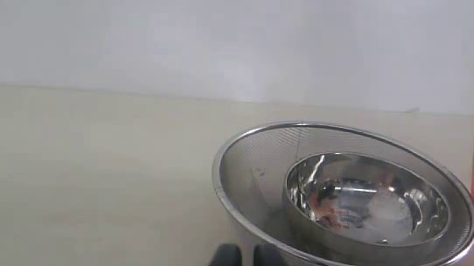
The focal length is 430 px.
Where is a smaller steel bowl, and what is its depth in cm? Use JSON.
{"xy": [361, 208], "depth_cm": 31.7}
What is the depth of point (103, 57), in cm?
63.5
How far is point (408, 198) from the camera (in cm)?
31.3
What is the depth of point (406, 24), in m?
0.64
